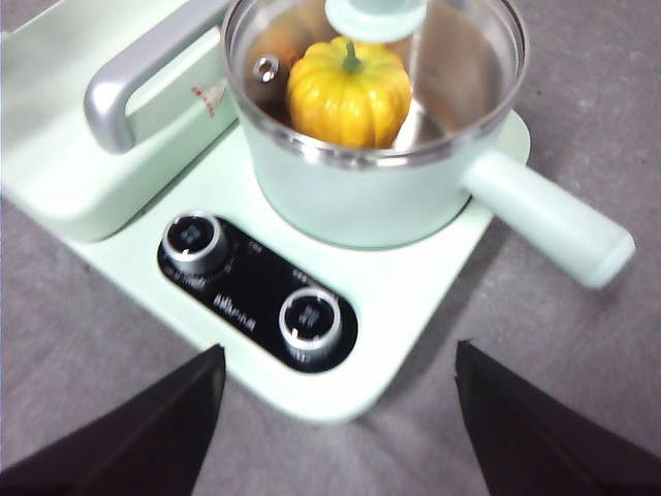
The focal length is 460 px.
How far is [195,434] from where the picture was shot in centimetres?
10.2

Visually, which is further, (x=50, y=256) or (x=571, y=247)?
(x=50, y=256)

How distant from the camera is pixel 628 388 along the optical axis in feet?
0.98

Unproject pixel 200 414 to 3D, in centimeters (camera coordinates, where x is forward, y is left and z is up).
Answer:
(10.5, 3.1, -3.8)

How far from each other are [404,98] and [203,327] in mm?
182

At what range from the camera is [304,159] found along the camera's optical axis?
22.1cm

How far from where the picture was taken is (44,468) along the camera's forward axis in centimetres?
7.0

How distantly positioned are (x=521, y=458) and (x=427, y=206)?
0.581 feet

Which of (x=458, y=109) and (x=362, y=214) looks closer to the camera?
(x=362, y=214)

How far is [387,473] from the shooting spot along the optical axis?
277 mm

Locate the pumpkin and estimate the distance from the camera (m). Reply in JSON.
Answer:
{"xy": [348, 92], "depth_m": 0.279}

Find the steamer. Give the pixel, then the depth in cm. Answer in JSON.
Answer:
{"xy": [362, 197], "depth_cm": 23.6}

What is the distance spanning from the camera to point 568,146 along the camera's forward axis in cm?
39.1

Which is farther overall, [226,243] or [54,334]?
[54,334]

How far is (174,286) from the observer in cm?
27.4

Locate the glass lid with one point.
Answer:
(454,62)

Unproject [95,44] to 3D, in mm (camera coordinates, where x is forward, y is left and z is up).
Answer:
(326, 169, 140)

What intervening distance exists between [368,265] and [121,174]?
15.5cm

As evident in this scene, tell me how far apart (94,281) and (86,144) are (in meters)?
0.10

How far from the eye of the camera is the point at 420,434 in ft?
0.94
